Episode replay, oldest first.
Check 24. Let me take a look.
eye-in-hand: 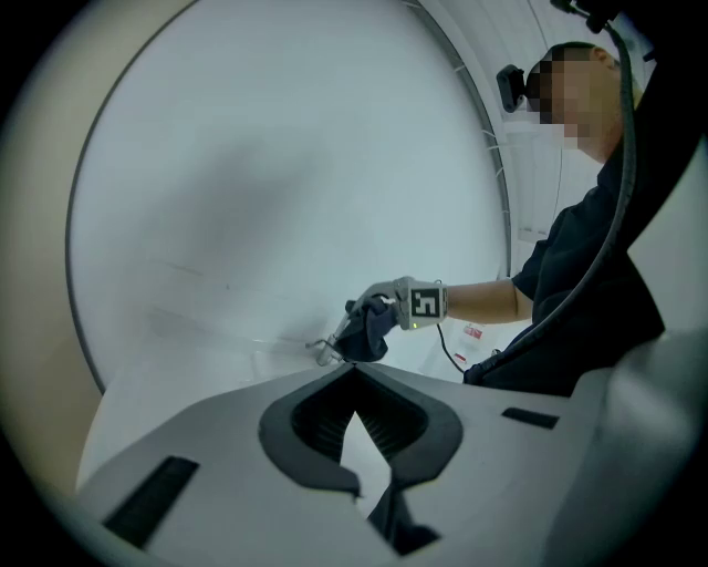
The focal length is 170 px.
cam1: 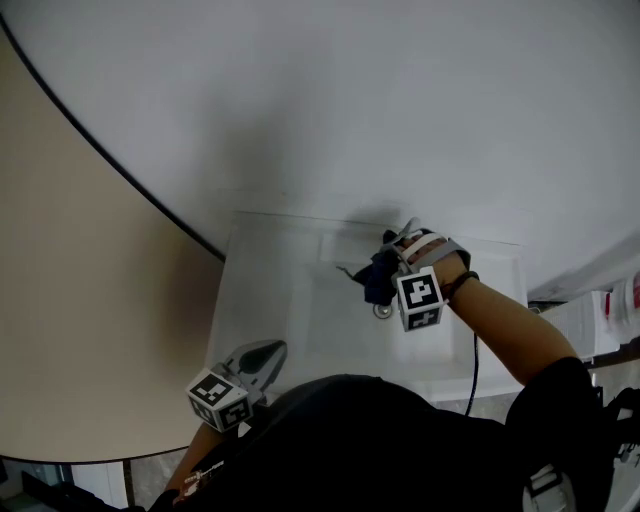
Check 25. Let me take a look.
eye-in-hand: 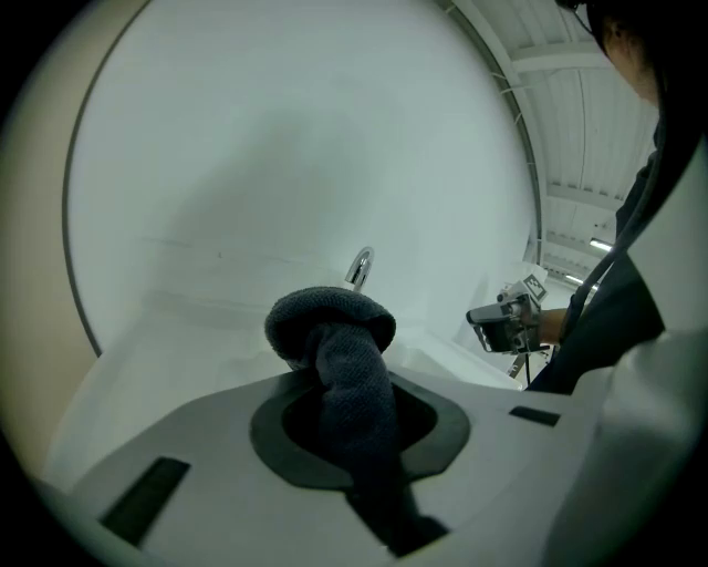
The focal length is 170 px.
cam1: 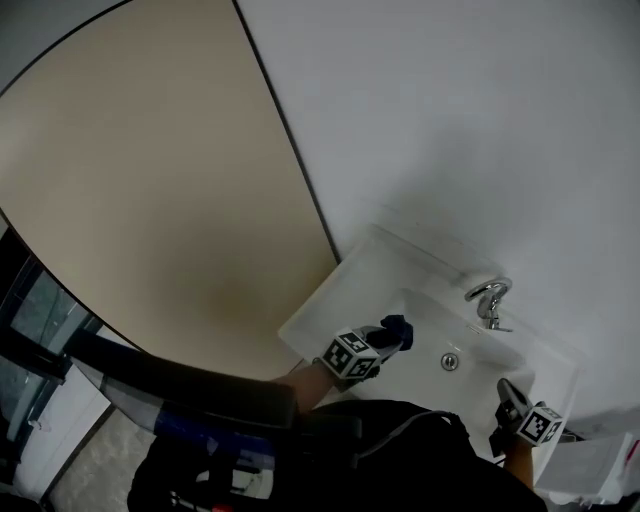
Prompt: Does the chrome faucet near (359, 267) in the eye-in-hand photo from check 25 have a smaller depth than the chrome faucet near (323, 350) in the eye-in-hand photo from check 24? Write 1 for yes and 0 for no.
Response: 1

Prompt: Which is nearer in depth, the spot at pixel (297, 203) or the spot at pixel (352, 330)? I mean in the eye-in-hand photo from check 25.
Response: the spot at pixel (352, 330)

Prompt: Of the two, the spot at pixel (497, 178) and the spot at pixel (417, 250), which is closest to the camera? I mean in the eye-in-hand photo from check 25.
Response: the spot at pixel (417, 250)

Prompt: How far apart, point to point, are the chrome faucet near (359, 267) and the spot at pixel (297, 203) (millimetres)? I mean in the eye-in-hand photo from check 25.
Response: approximately 225 mm

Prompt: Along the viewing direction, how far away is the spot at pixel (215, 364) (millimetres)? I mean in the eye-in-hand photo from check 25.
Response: approximately 238 mm

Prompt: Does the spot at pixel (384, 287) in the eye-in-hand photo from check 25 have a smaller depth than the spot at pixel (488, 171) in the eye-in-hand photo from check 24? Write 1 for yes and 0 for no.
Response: 1

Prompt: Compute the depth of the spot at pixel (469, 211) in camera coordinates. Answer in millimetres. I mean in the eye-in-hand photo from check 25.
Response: approximately 688 mm

